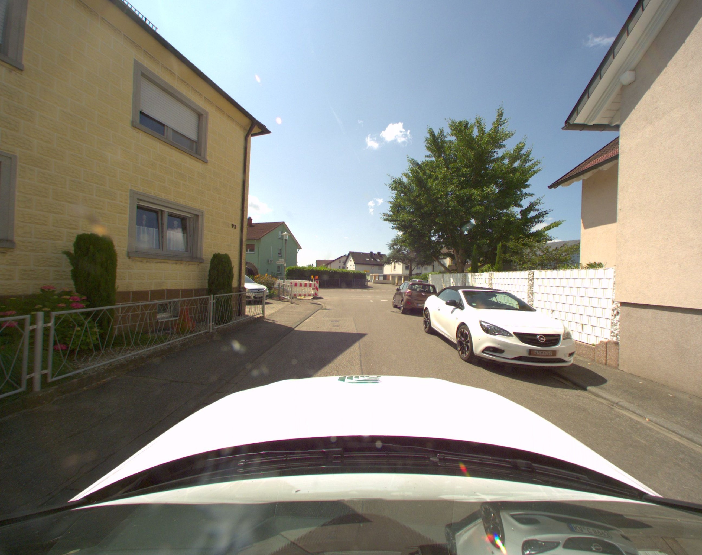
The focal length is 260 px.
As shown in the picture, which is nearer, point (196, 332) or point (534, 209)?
point (196, 332)

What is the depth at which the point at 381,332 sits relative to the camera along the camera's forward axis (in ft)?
23.6

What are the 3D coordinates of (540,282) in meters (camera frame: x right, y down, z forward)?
(5.08, 0.19, 7.22)

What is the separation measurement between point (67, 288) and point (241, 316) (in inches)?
183

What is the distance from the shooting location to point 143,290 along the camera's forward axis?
6145mm

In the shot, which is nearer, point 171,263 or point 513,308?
point 513,308

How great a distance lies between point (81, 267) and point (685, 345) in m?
9.80

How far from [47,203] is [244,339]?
13.7 ft

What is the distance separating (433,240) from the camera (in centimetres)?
1724

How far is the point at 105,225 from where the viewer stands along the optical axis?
5397 mm

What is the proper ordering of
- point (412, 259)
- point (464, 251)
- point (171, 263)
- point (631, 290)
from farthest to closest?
point (412, 259) > point (464, 251) > point (171, 263) > point (631, 290)

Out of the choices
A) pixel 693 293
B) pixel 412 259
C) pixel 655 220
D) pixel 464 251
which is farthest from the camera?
pixel 412 259

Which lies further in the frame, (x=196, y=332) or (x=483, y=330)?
(x=196, y=332)

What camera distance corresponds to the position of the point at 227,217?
836 cm

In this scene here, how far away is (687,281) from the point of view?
3900 millimetres

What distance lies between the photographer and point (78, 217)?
503 centimetres

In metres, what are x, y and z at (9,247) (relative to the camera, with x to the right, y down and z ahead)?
(-5.57, -0.45, 4.22)

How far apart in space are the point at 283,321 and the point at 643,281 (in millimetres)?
8460

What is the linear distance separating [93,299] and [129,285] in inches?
53.7

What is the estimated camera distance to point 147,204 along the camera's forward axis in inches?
249

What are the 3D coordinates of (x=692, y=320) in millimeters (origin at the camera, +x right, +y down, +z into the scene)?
(4944, 651, 3852)

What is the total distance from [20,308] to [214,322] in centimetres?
371

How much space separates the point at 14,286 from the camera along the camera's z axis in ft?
14.1
